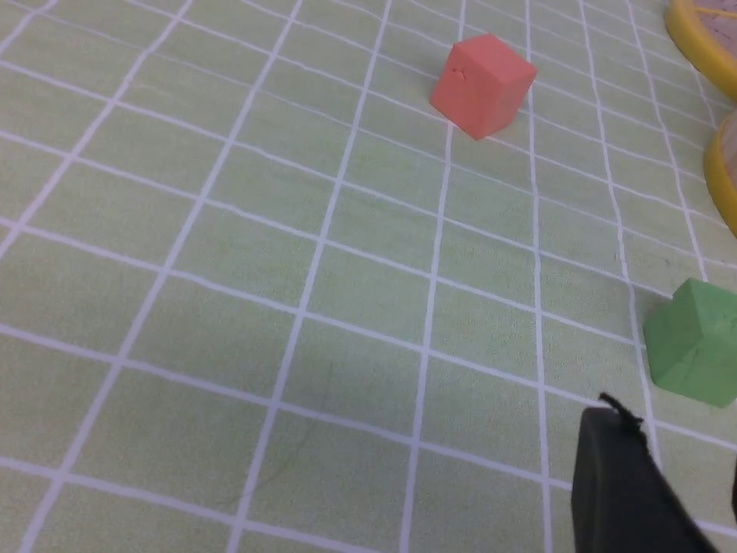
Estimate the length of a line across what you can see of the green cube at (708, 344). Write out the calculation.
True size: about 4.8 cm
Opposite edges: (690, 398), (728, 290)
Apparent size = sqrt((728 - 690)^2 + (398 - 290)^2) = 114 px
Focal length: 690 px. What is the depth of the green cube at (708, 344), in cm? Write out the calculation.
Depth = focal length * true size / apparent size = 690 * 4.8 / 114 = 29.1 cm
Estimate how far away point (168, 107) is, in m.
0.294
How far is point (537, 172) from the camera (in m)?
0.367
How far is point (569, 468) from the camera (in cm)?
24.7
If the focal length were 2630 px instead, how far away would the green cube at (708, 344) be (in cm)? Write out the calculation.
Depth = focal length * true size / apparent size = 2630 * 4.8 / 114 = 110.7 cm
